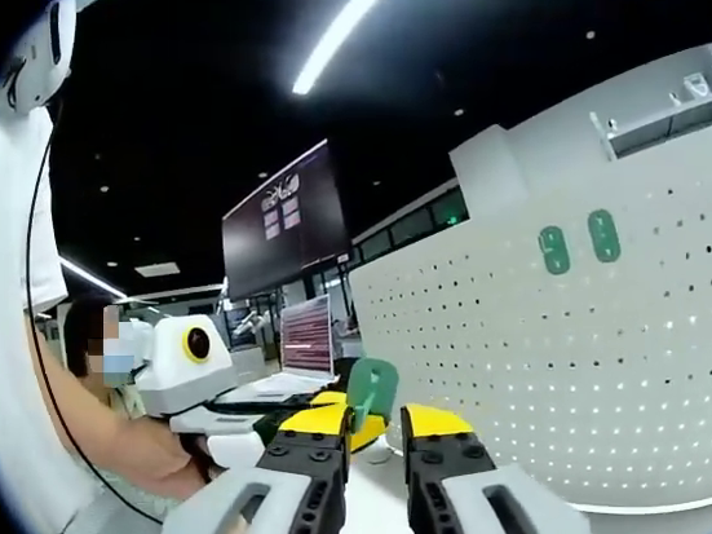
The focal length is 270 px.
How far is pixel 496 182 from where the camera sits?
2416 millimetres

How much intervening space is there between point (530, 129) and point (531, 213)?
2892 millimetres

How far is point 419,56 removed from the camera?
1634mm

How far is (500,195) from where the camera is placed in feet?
7.860

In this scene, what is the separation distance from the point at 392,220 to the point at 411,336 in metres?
4.328

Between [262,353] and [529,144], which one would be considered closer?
[529,144]

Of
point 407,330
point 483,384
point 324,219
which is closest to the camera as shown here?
point 483,384

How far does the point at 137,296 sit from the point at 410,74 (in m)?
6.347

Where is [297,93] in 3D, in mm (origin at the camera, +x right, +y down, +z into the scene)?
(-429, -1240, 1646)

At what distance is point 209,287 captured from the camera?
499.1 centimetres

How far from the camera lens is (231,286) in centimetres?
97.0

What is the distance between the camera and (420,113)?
2.325 metres

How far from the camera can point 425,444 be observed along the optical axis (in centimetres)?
6.8

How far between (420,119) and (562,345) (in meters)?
2.749

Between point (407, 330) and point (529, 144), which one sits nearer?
point (407, 330)

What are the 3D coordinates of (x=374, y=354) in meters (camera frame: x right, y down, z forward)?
(0.032, 0.158, 0.473)

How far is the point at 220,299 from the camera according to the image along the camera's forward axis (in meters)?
4.852

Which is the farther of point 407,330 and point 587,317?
point 407,330

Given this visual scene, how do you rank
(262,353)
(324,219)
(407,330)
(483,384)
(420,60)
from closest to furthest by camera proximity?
1. (483,384)
2. (407,330)
3. (324,219)
4. (420,60)
5. (262,353)

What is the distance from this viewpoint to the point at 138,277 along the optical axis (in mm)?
4472

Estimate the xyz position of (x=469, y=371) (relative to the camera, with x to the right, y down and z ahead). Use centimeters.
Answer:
(13.7, 12.7, 29.5)

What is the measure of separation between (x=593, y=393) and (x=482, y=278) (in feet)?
0.574

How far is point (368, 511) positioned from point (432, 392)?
0.212 metres
